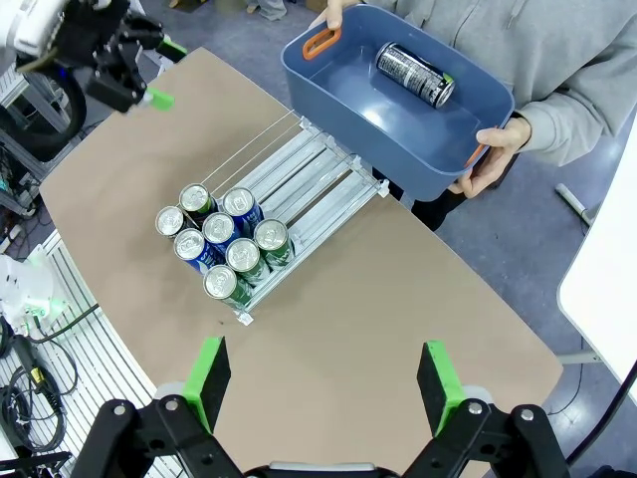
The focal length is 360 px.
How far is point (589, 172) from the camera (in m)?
1.698
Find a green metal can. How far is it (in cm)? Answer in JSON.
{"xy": [244, 258], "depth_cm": 52.6}
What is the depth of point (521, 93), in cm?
47.1
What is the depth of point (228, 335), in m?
0.631
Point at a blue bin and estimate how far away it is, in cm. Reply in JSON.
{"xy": [339, 109], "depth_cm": 43.3}
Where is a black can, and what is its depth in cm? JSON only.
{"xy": [430, 84], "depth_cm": 46.4}
